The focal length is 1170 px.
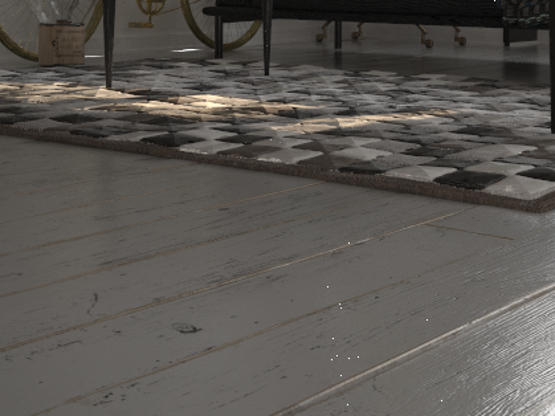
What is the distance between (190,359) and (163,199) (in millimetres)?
787

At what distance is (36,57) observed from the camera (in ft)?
14.9

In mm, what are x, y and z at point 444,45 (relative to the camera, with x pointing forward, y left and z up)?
(5780, -832, 803)

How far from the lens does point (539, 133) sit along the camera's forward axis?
2.51 m

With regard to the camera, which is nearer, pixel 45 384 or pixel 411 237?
pixel 45 384

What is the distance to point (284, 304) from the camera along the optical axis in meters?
1.32

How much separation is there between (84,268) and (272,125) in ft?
3.98

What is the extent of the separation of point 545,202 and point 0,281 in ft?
2.76

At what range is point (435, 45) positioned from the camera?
578cm

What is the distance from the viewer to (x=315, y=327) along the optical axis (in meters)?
1.23

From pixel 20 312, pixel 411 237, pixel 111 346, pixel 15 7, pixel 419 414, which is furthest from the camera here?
pixel 15 7

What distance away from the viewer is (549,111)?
2946 millimetres

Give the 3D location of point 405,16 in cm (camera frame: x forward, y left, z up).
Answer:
(419, -46, 69)

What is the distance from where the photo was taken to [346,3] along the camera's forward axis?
4.32 metres

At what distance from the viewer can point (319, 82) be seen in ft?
12.0

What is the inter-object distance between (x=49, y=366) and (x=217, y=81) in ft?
8.39

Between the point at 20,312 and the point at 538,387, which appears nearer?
the point at 538,387

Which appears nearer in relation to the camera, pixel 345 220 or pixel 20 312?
pixel 20 312

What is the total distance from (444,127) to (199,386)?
1.61 m

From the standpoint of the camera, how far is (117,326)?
4.09 ft

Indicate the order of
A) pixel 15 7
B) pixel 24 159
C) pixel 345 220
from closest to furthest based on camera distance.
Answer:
pixel 345 220, pixel 24 159, pixel 15 7

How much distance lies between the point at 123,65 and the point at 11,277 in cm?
280

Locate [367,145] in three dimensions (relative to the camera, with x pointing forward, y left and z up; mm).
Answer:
(2306, -177, 123)
